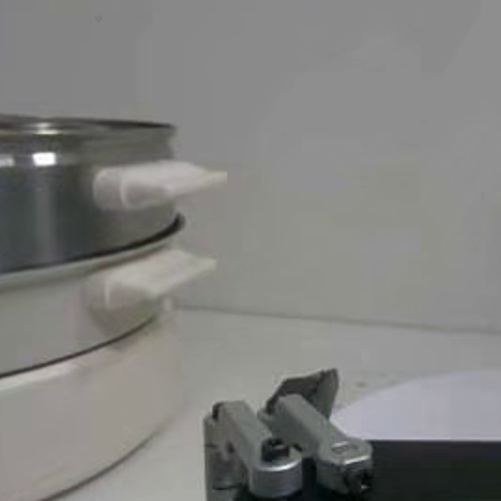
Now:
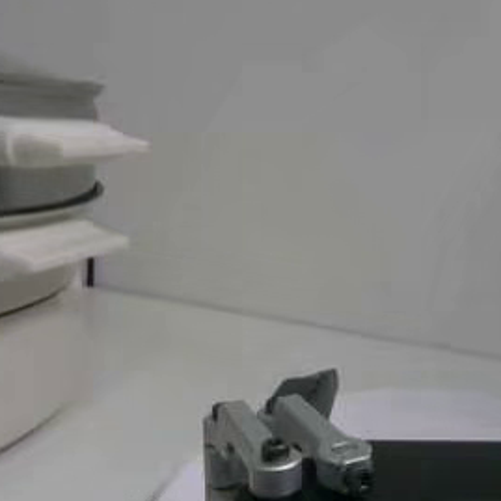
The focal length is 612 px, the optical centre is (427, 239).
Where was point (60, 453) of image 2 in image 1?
[177, 454]
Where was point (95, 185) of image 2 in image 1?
[177, 216]
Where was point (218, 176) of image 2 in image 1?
[270, 194]
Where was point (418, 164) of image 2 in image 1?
[454, 165]
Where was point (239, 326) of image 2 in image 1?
[303, 331]
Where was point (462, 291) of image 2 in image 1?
out of view
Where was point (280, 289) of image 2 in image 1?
[336, 293]
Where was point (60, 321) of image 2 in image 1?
[163, 339]
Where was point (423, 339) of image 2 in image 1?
[474, 327]
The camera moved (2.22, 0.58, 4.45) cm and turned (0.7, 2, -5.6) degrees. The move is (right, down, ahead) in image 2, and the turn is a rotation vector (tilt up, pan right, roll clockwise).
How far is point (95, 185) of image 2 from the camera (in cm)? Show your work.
Same point in image 1: (177, 216)
Lens distortion: small
Without the rotation = (177, 216) rotated by (-0.7, -2, 5.6) degrees = (155, 198)
Shift in x = 155 − 95 = 60 px
Pixels from centre = 155 − 427 = -272 px
Depth = (focal length × move right − pixels from centre × move ahead) / shift = (612 × 2.22 − (-272) × 4.45) / 60 = (1358.64 − (-1210.4)) / 60 = 2569.04 / 60 = 42.8 cm
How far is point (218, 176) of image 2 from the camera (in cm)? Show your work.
Same point in image 1: (270, 194)
Lens distortion: small
Without the rotation = (270, 194) rotated by (-0.7, -2, 5.6) degrees = (252, 185)
Shift in x = 252 − 218 = 34 px
Pixels from centre = 252 − 427 = -175 px
Depth = (focal length × move right − pixels from centre × move ahead) / shift = (612 × 2.22 − (-175) × 4.45) / 34 = (1358.64 − (-778.75)) / 34 = 2137.39 / 34 = 62.9 cm
